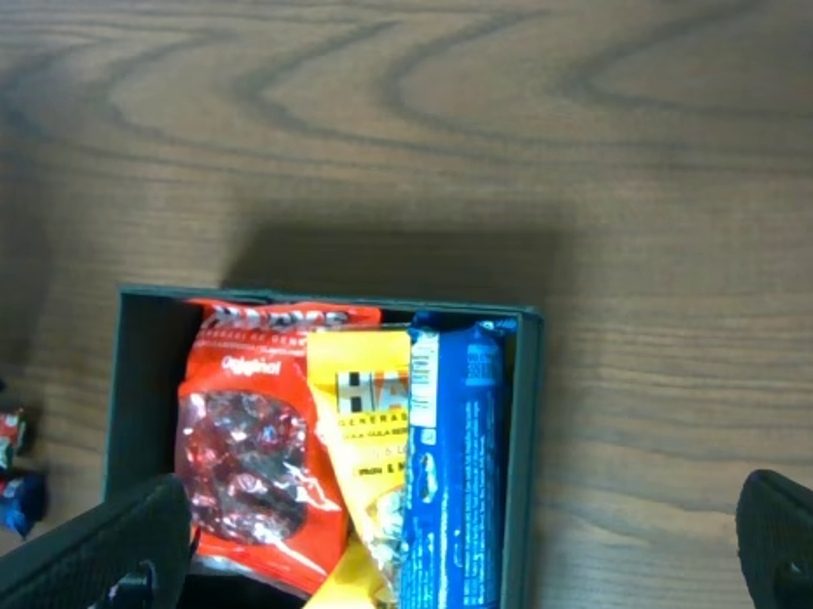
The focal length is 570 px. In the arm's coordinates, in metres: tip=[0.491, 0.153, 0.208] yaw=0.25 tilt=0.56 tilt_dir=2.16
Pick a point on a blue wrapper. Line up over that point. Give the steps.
Blue wrapper: pixel (454, 473)
Spot straight below the gripper: (532, 420)
Error right in the picture ≈ -0.030 m
Error up in the picture ≈ -0.019 m
Picture right, in the arm's axes = (cos(yaw), sin(yaw)) = (cos(0.25), sin(0.25)) = (0.969, 0.247)
Picture up, in the arm's axes = (-sin(yaw), cos(yaw)) = (-0.247, 0.969)
Move = error right × picture right + error up × picture up = -0.030 × (0.969, 0.247) + (-0.019) × (-0.247, 0.969) = (-0.024, -0.026) m
Goal = tip + move = (0.491, 0.153) + (-0.024, -0.026) = (0.467, 0.127) m
Length of the move = √((-0.024)² + (-0.026)²) = 0.035 m
Lined up to begin with (within 0.02 m)? 0.035 ≥ 0.02, so no
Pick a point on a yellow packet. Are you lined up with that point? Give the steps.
Yellow packet: pixel (358, 360)
Spot straight below the gripper: (532, 420)
Error right in the picture ≈ -0.084 m
Error up in the picture ≈ 0.028 m
Picture right, in the arm's axes = (cos(yaw), sin(yaw)) = (cos(0.25), sin(0.25)) = (0.969, 0.247)
Picture up, in the arm's axes = (-sin(yaw), cos(yaw)) = (-0.247, 0.969)
Move = error right × picture right + error up × picture up = -0.084 × (0.969, 0.247) + 0.028 × (-0.247, 0.969) = (-0.088, 0.006) m
Goal = tip + move = (0.491, 0.153) + (-0.088, 0.006) = (0.403, 0.159) m
Length of the move = √((-0.088)² + 0.006²) = 0.088 m
Lined up (within 0.02 m)? 0.088 ≥ 0.02, so no
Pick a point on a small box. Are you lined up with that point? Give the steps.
Small box: pixel (159, 320)
Spot straight below the gripper: (532, 420)
Error right in the picture ≈ -0.188 m
Error up in the picture ≈ 0.048 m
Picture right, in the arm's axes = (cos(yaw), sin(yaw)) = (cos(0.25), sin(0.25)) = (0.969, 0.247)
Picture up, in the arm's axes = (-sin(yaw), cos(yaw)) = (-0.247, 0.969)
Move = error right × picture right + error up × picture up = -0.188 × (0.969, 0.247) + 0.048 × (-0.247, 0.969) = (-0.194, 0.000) m
Goal = tip + move = (0.491, 0.153) + (-0.194, 0.000) = (0.297, 0.153) m
Length of the move = √((-0.194)² + 0.000²) = 0.194 m
Lined up (within 0.02 m)? 0.194 ≥ 0.02, so no
